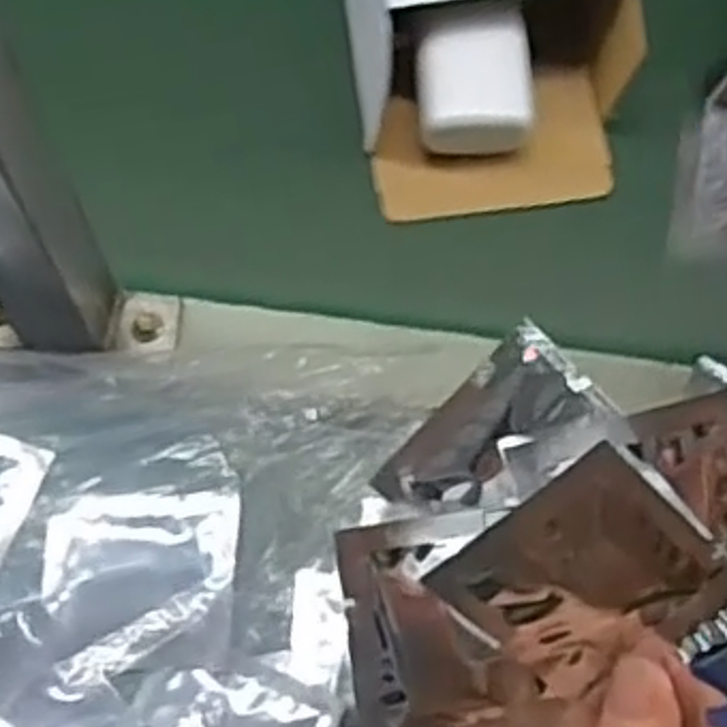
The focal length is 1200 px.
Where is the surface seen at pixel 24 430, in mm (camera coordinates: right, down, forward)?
(-127, 25, 454)

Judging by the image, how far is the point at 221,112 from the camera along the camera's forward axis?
0.69 m

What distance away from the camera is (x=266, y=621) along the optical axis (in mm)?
418

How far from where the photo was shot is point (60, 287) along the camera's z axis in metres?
0.42

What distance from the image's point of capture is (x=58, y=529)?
17.13 inches

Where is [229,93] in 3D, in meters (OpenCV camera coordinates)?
(-0.075, -0.151, 0.690)

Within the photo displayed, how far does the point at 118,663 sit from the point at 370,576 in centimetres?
13.0

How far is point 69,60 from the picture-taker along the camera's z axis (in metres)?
0.67

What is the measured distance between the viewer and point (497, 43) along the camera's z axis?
0.50m

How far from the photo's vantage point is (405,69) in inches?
19.77

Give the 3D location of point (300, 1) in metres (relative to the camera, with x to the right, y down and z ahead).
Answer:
(-0.035, -0.201, 0.687)

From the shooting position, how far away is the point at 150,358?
0.46 metres

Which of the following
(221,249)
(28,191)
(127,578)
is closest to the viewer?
(28,191)

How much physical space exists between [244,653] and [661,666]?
0.15 m

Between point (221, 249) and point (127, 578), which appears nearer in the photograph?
point (127, 578)

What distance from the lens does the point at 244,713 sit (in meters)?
0.40

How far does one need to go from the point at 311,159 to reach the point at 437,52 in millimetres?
207

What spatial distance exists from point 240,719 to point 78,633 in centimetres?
6.6

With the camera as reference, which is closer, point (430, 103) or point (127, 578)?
point (127, 578)

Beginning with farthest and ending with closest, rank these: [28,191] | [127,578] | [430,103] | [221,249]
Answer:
[221,249], [430,103], [127,578], [28,191]

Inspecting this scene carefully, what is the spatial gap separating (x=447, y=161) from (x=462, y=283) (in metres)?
0.18

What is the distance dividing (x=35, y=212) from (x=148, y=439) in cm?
10.1
